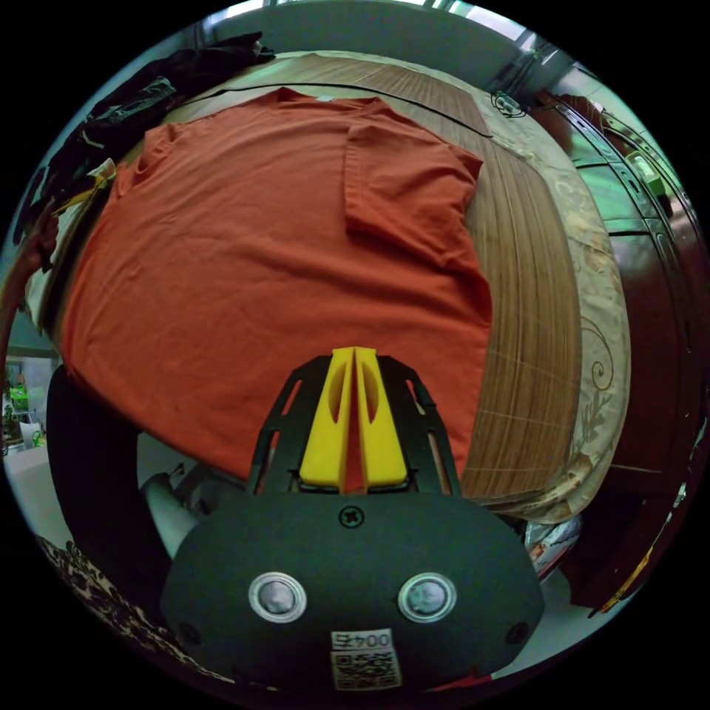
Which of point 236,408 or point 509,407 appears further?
point 509,407

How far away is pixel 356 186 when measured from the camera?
7.31 inches

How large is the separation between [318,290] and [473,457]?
0.234m

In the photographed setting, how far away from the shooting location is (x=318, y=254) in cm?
17.7

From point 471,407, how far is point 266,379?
196mm

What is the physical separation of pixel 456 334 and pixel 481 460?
0.468ft

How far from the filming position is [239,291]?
0.165 meters

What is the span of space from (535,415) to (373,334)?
239 mm

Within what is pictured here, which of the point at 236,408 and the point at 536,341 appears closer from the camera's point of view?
the point at 236,408

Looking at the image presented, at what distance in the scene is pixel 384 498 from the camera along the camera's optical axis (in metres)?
0.048

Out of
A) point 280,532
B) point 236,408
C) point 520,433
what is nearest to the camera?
point 280,532

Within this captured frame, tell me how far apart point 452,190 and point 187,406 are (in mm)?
377

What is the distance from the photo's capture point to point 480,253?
0.211 m

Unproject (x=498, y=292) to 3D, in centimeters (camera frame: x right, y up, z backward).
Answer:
(17.5, 8.2, -21.0)

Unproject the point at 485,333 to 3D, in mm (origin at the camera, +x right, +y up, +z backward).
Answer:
(139, 29, -195)

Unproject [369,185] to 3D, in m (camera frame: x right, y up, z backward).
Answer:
(0.015, 0.201, -0.188)

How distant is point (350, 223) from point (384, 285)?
0.072 meters

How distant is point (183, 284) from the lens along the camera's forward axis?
0.515ft

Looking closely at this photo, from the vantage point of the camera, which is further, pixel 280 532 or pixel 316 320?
pixel 316 320

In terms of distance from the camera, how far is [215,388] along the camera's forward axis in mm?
156

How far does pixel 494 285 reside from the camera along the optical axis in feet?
0.687

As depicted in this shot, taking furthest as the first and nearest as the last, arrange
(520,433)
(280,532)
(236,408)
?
(520,433)
(236,408)
(280,532)

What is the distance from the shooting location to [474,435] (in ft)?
0.627
